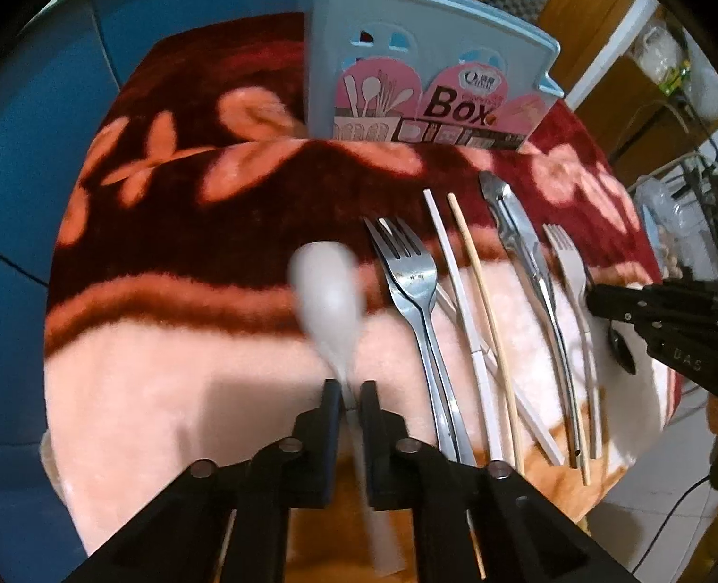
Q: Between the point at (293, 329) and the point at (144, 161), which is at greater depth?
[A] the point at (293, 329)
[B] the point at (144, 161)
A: [B]
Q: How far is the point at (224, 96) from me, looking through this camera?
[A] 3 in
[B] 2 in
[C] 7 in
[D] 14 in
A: [C]
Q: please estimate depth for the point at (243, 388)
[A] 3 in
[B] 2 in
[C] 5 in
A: [C]
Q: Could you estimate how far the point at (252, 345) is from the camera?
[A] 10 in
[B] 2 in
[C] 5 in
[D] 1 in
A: [C]
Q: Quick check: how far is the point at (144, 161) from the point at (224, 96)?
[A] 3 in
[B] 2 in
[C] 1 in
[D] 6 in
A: [A]
